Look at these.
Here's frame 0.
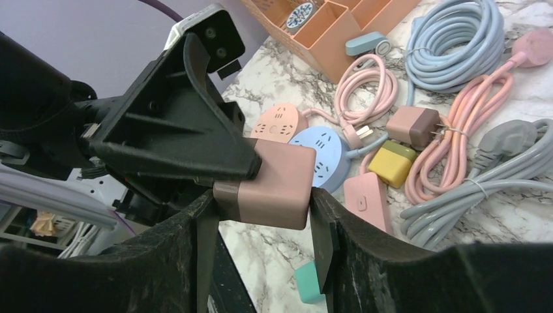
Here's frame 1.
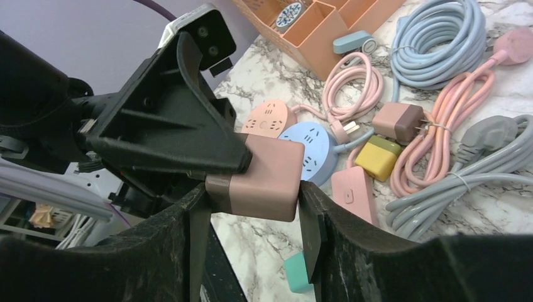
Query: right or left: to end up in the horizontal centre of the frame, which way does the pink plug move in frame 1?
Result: left
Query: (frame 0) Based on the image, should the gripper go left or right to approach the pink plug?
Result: right
